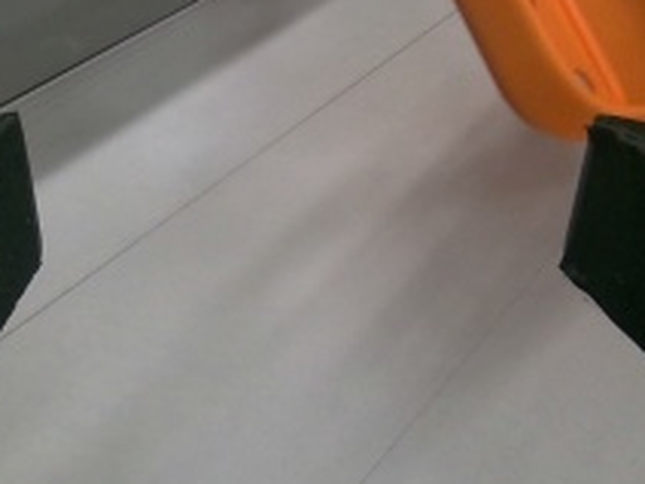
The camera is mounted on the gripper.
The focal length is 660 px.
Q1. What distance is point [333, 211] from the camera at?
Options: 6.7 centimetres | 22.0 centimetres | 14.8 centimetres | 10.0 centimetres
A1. 22.0 centimetres

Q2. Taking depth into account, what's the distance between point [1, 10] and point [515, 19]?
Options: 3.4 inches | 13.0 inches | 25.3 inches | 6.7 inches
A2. 6.7 inches

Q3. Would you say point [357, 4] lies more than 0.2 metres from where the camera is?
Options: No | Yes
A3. Yes

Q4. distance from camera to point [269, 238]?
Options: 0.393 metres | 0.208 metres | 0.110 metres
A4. 0.208 metres

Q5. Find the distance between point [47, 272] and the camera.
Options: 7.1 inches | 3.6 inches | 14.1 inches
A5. 7.1 inches

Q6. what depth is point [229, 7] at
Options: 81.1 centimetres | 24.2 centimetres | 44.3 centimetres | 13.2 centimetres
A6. 24.2 centimetres

